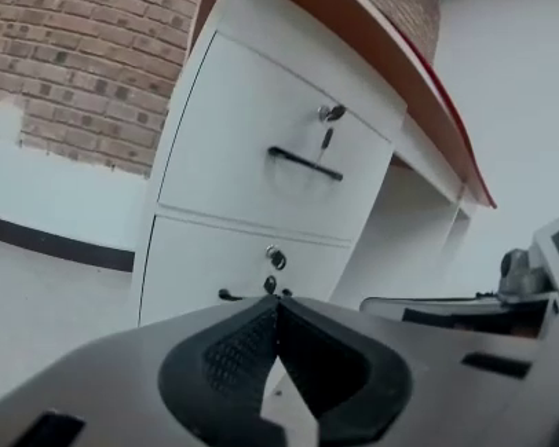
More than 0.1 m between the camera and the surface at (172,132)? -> Yes
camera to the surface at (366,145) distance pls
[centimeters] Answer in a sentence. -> The surface at (366,145) appears at a camera distance of 27.7 cm.
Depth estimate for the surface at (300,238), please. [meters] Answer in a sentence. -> From the lens, the surface at (300,238) is about 0.289 m away.
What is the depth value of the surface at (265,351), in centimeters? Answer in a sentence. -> The surface at (265,351) has a depth from the camera of 9.8 cm.
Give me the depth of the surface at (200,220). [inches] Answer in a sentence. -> Seen from the camera, the surface at (200,220) lies at a depth of 8.4 in.
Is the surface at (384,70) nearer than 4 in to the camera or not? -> No
